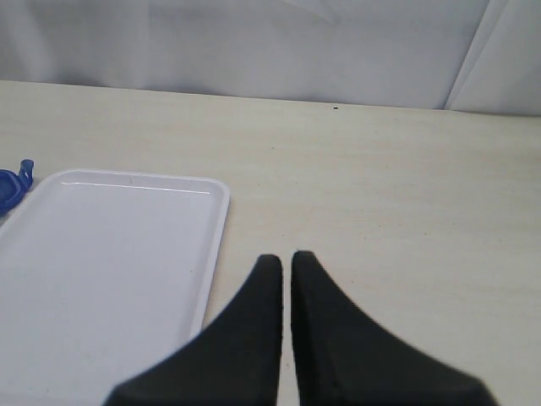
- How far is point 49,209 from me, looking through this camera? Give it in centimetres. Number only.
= 42.3
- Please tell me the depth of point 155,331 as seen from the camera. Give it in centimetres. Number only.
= 31.7
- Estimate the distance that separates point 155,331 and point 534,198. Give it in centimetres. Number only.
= 43.5
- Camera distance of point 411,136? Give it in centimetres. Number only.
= 59.2
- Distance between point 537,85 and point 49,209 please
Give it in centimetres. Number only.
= 65.7
